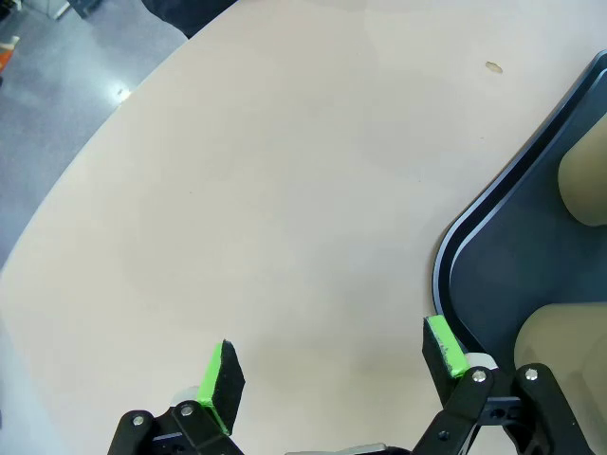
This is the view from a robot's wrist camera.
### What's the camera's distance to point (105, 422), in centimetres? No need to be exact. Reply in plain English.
Point (105, 422) appears at a camera distance of 27 centimetres.

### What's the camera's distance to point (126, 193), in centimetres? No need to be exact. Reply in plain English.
Looking through the camera, point (126, 193) is about 29 centimetres away.

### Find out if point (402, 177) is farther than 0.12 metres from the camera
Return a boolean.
true

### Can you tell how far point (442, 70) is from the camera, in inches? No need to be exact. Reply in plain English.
Point (442, 70) has a depth from the camera of 10 inches.

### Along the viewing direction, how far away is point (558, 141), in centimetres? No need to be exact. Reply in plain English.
In camera coordinates, point (558, 141) has a depth of 22 centimetres.

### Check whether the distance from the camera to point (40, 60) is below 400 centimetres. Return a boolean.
true

